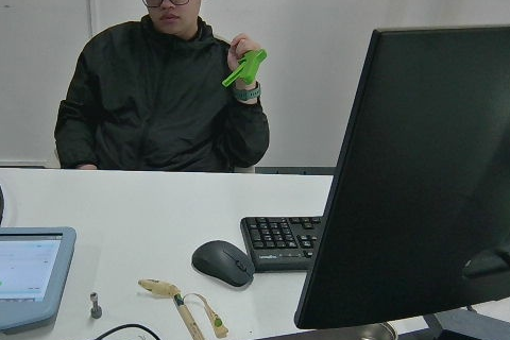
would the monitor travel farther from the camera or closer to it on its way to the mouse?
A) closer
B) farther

B) farther

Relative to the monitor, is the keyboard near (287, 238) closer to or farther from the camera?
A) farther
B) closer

A) farther

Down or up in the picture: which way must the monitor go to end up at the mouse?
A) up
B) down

B) down

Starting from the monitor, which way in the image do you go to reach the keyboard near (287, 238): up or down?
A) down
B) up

A) down

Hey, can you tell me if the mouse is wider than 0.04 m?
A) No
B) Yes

B) Yes

